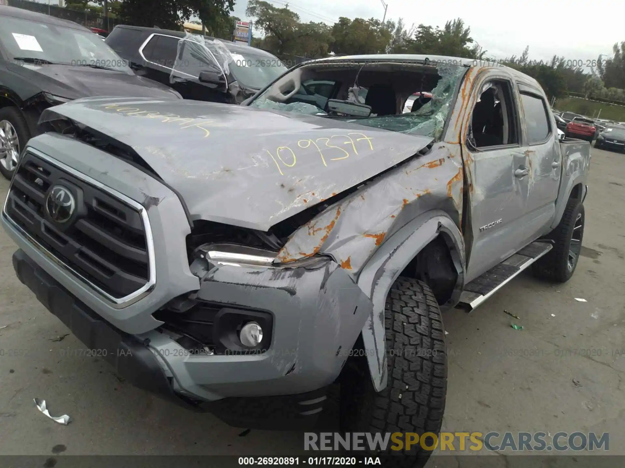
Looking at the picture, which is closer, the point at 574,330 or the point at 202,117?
the point at 202,117

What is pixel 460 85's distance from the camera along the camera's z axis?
2701mm

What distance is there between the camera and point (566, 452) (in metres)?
2.38

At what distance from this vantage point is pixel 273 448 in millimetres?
2166

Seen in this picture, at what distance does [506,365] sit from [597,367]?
27.1 inches

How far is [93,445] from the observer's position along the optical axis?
6.68 feet

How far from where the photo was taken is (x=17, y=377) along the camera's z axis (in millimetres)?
2369

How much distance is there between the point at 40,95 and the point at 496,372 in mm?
4582

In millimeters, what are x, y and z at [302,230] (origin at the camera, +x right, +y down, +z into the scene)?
(-36, -12, 1723)

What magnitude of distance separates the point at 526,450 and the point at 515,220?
142 centimetres

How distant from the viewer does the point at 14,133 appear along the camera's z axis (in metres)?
4.69

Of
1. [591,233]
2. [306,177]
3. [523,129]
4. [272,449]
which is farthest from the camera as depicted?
[591,233]

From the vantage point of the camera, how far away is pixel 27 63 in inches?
191

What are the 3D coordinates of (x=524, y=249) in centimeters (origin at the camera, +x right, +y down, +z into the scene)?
(169, 12, 377)

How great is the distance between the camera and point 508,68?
3320 mm

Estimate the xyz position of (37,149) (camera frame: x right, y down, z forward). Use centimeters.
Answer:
(-122, -37, 210)

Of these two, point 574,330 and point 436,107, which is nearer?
point 436,107

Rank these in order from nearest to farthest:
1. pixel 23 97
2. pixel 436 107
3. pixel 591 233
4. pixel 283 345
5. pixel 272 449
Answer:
pixel 283 345 → pixel 272 449 → pixel 436 107 → pixel 23 97 → pixel 591 233

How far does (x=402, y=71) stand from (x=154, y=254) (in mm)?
2230

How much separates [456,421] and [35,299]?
2.65m

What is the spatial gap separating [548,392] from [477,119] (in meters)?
1.71

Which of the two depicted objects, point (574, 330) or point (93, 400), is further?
point (574, 330)

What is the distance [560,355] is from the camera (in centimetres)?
331
